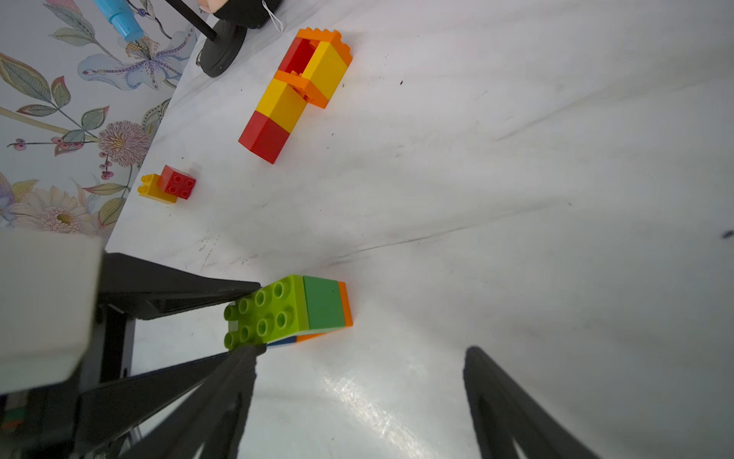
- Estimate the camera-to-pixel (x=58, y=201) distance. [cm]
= 50.8
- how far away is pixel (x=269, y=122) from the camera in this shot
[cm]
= 27.1
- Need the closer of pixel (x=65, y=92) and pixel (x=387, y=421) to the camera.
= pixel (x=387, y=421)
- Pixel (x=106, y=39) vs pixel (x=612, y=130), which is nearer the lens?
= pixel (x=612, y=130)
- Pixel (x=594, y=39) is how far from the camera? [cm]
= 15.5
